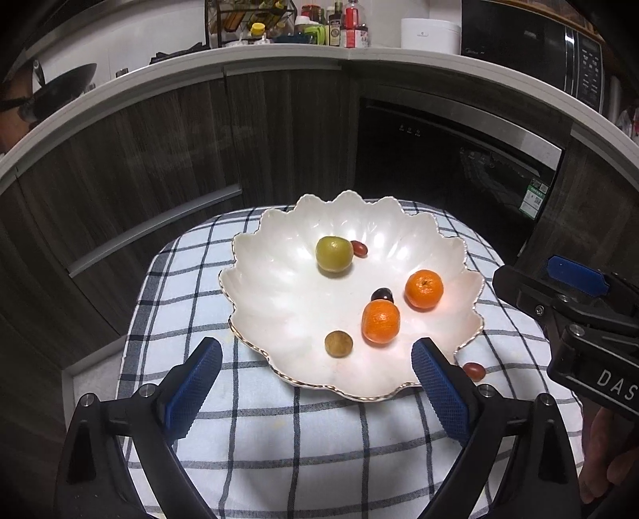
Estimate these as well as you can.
**Between the checked cloth and the bowl, which is nearer the lens?**
The checked cloth

**Does the green fruit at (334, 253) fit in 7 cm of space side to side? Reply YES or NO.**
YES

**Tell me how far into the scene the green fruit at (334, 253) sits, measured from the camera. In centimeters, please.**
29.0 cm

